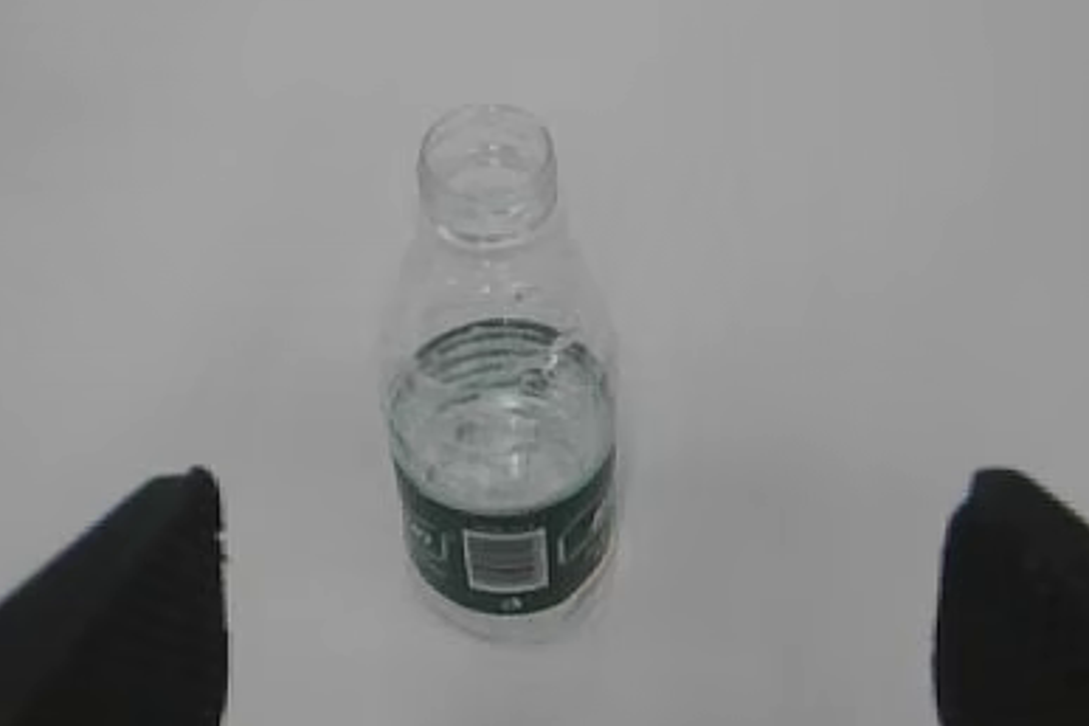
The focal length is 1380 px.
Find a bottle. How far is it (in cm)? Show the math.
Position in the image: (502, 353)
Edge pixels: (384, 372), (612, 372)
Apparent span = 612 - 384 = 228 px
Real span: about 5.5 cm
Depth = focal length * real span / apparent span = 1380 * 5.5 / 228 = 33.3 cm
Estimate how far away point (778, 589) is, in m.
0.409
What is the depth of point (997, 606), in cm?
10.5
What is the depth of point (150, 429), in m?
0.444
